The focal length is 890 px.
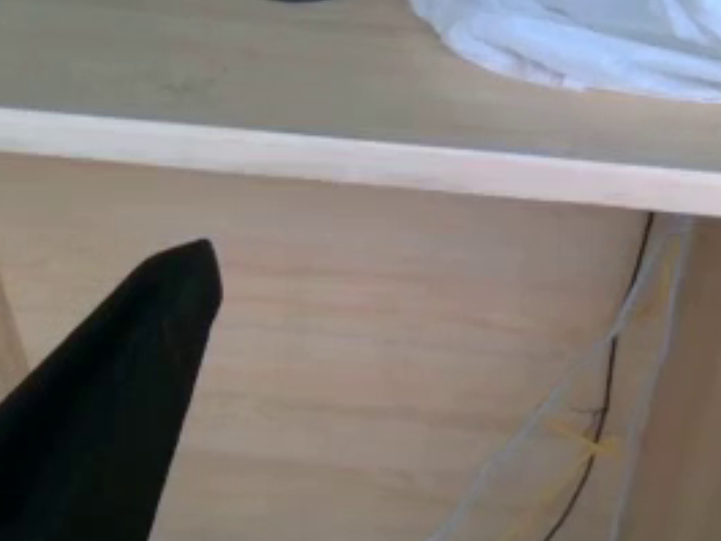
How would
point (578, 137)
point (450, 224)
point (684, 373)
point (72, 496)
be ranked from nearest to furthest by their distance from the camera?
point (72, 496)
point (578, 137)
point (684, 373)
point (450, 224)

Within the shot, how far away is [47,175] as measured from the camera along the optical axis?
0.909 meters

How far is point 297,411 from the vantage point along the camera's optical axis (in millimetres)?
1024

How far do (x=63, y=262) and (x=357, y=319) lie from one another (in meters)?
0.305

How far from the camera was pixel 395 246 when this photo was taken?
2.876ft

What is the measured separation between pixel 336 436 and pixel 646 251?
435 mm

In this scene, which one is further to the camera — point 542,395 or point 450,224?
point 542,395

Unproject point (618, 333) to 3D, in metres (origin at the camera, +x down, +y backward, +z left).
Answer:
(0.064, -0.850, -0.253)

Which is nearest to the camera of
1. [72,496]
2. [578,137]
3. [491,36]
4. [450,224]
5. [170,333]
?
[72,496]

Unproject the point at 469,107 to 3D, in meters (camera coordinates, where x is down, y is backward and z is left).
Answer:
(-0.062, -0.335, -0.040)

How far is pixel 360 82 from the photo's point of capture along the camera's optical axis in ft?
1.153

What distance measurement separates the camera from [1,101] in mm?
343

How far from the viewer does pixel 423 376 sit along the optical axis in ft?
3.164

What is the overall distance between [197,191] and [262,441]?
0.332 meters

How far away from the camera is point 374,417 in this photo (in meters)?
1.009

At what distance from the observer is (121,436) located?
9.7 centimetres

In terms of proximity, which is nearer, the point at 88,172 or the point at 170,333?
the point at 170,333

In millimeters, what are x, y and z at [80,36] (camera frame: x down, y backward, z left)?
(-97, -390, 116)

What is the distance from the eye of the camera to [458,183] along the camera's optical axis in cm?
30.9

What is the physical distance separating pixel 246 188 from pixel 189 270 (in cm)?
76.3

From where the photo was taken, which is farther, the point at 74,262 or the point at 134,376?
the point at 74,262

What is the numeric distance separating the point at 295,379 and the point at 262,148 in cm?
70.0

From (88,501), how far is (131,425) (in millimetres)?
12
